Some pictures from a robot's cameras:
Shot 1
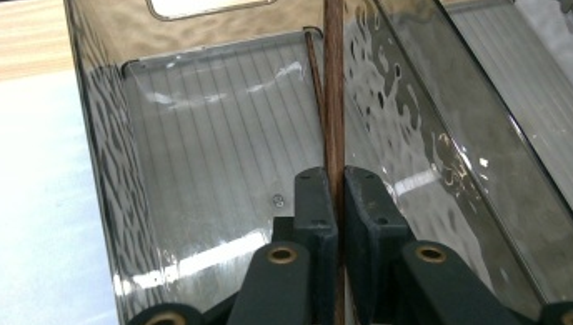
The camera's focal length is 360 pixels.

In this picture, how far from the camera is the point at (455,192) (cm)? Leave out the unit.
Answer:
17.1
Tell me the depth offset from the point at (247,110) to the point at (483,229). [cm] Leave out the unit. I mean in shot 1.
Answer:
-8.9
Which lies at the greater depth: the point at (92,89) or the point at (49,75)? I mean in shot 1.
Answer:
point at (49,75)
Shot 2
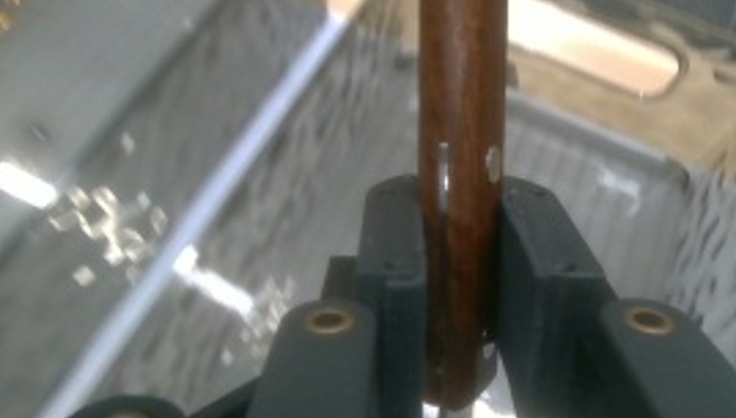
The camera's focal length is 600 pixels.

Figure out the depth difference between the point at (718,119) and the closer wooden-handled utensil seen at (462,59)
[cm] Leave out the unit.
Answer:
15.9
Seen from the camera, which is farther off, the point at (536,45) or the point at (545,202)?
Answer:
point at (536,45)
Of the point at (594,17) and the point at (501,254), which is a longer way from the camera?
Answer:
point at (594,17)
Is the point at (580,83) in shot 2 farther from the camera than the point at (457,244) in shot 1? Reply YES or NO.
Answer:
YES
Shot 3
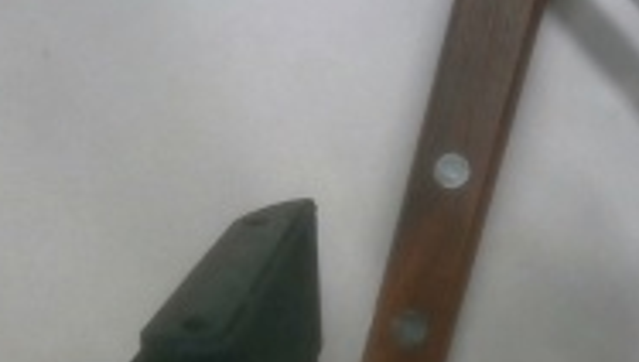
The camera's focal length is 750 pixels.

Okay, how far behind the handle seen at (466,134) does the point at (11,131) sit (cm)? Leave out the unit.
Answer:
2.9
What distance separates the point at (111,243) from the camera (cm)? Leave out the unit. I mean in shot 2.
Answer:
20.6
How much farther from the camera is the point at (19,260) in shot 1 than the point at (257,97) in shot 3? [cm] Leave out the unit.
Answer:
5.8
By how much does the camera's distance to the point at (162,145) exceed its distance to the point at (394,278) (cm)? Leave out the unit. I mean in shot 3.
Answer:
2.3
